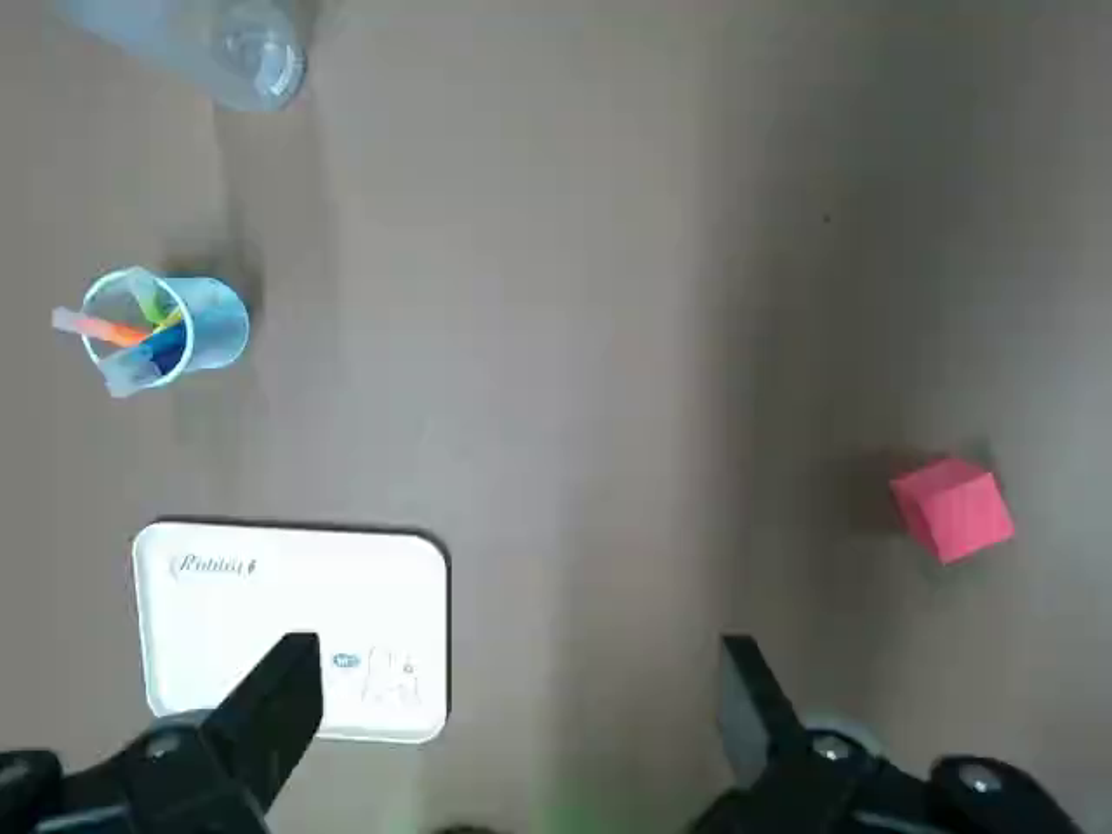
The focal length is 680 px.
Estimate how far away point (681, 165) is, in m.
0.56
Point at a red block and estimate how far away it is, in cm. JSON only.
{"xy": [951, 508], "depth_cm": 55.3}
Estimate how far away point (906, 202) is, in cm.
56.2
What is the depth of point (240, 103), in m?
0.54
